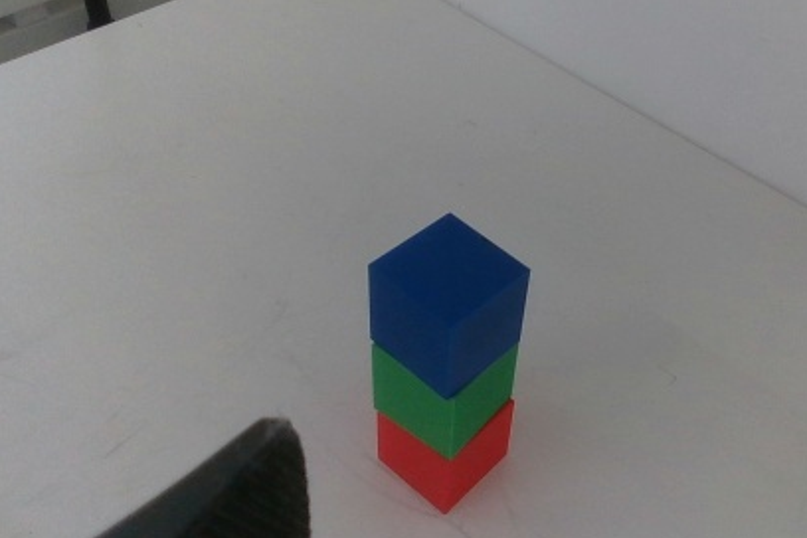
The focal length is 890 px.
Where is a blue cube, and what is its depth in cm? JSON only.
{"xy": [448, 281], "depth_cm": 37.9}
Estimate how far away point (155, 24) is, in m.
0.746
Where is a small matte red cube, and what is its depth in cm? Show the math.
Pixel: (444, 477)
Endpoints: (387, 465), (505, 453)
Size in pixels = sqrt((505 - 387)^2 + (465 - 453)^2) = 119 px
Physical size ≈ 6.4 cm
Depth = focal length * physical size / size in pixels = 890 * 6.4 / 119 = 47.9 cm
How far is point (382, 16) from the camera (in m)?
0.792
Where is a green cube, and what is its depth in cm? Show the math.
Pixel: (444, 420)
Endpoints: (374, 400), (502, 402)
Size in pixels = sqrt((502 - 374)^2 + (402 - 400)^2) = 128 px
Physical size ≈ 6.3 cm
Depth = focal length * physical size / size in pixels = 890 * 6.3 / 128 = 43.8 cm
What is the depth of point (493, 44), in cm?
78.4
